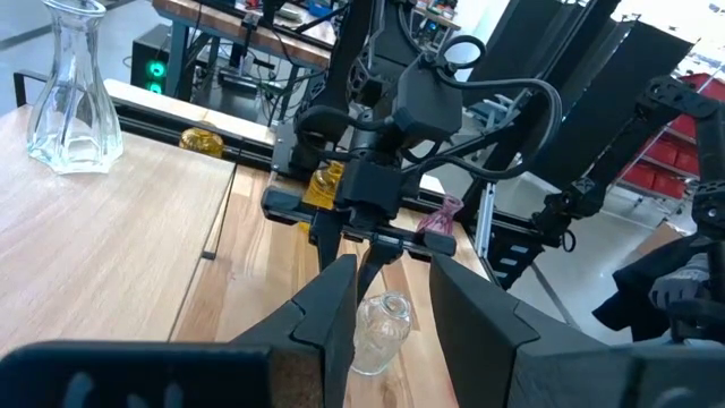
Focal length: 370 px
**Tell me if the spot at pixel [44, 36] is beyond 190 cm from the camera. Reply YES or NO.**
YES

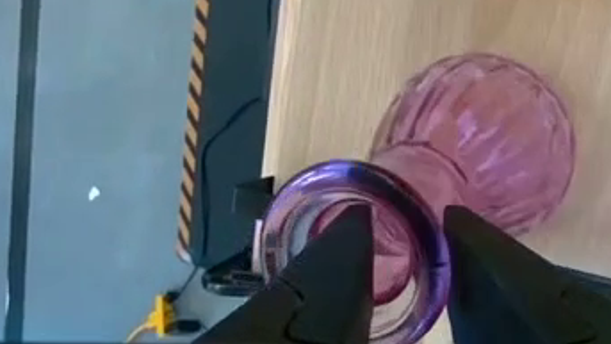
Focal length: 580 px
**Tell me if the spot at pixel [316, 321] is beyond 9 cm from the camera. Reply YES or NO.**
NO

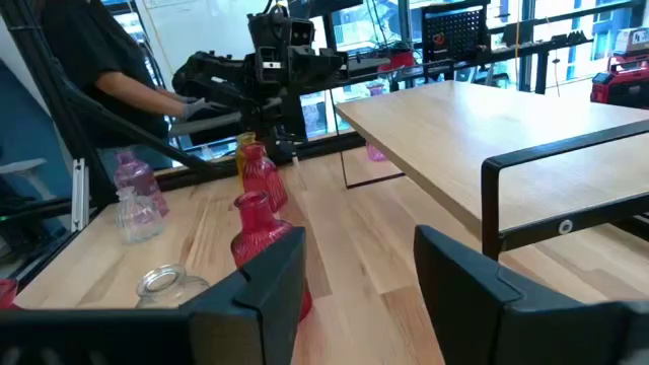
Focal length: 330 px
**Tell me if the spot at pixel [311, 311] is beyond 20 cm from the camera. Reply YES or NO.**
YES

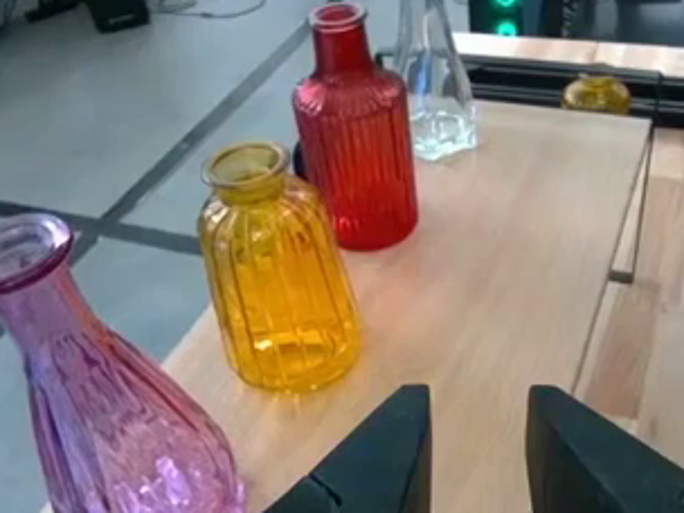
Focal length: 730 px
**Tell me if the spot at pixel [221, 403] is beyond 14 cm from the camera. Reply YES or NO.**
YES

